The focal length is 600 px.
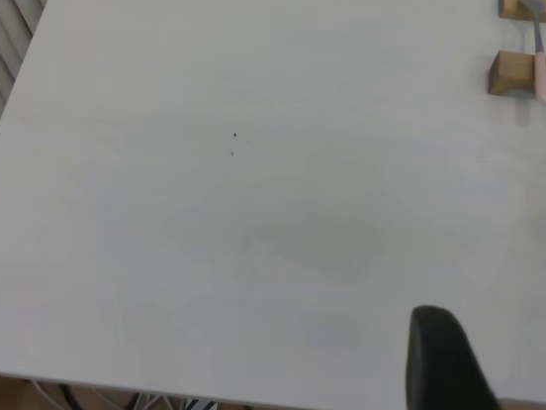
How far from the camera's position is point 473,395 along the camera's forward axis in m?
0.090

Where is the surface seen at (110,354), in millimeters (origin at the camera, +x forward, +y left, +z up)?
(466, 123, -113)

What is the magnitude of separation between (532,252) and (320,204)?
0.590ft

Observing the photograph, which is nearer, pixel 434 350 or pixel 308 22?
pixel 434 350

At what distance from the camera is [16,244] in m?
0.511

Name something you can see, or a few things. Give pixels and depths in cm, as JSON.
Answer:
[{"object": "spoon", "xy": [542, 64], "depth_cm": 54.8}]

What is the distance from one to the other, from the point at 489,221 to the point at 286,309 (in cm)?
19.0

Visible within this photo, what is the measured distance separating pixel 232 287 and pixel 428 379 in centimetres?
40.0

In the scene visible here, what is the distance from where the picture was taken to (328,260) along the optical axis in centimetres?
49.8

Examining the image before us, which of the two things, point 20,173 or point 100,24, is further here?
point 100,24

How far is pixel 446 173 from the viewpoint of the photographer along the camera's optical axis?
53.6cm

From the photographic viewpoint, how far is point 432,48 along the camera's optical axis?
0.604m

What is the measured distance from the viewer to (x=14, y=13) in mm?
1106

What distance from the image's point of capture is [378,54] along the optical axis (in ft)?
1.972

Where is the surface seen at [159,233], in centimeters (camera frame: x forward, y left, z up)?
(51.3, 9.5, -2.4)

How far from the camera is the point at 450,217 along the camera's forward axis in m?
0.516

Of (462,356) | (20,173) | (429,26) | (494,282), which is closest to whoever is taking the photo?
(462,356)

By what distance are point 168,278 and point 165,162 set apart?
0.111 m
